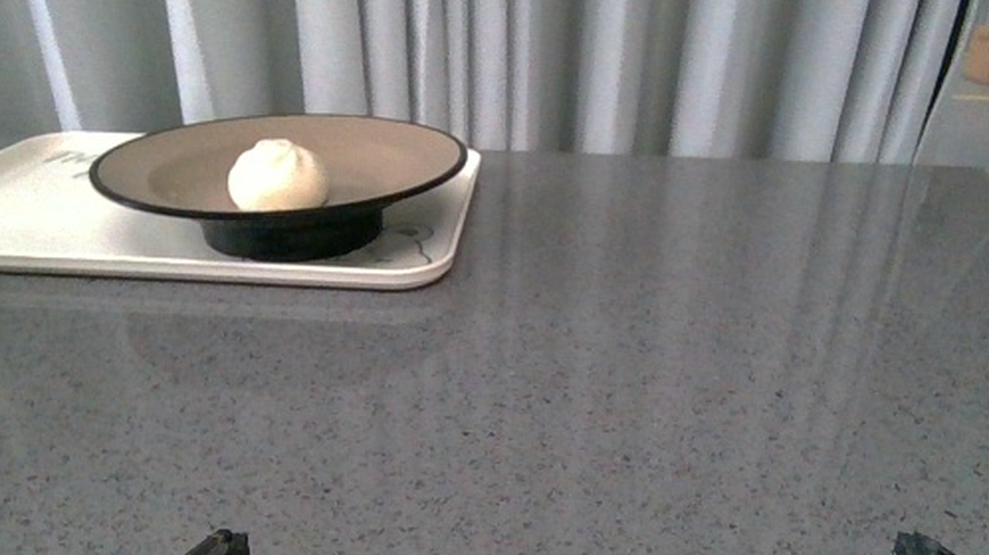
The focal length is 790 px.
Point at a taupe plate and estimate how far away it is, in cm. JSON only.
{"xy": [381, 161], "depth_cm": 55.0}
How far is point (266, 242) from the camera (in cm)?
45.6
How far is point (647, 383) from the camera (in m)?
0.36
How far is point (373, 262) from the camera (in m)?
0.47
